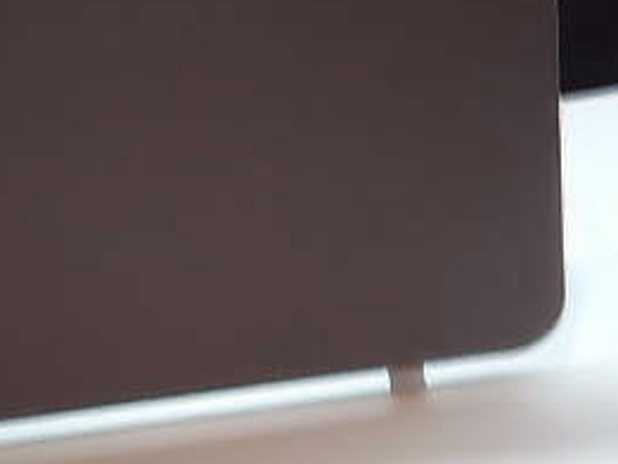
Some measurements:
How far does the camera sit from pixel (323, 107) in centimeters?
About 66.7 cm.
Calculate the distance from pixel (17, 401) to pixel (417, 133). [centimeters]
About 31.6 cm.
From the camera, how far is pixel (41, 3) in centimeters?
About 62.2 cm.
depth from camera for pixel (417, 133)
[centimeters]
About 68.1 cm.
how far apart pixel (375, 93) and pixel (171, 13)
[centimeters]
About 13.1 cm.
What depth does the camera see pixel (273, 102) at in centimeters?
About 66.2 cm.
Depth of pixel (375, 93) from the viewer in centimeters?
About 66.9 cm.
